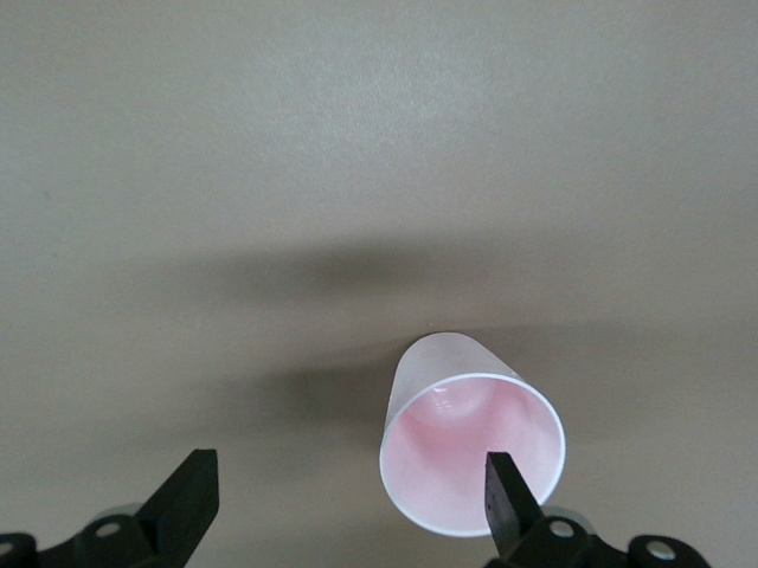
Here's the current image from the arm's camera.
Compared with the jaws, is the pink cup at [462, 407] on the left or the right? Right.
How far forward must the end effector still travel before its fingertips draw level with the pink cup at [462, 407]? 9.6cm.
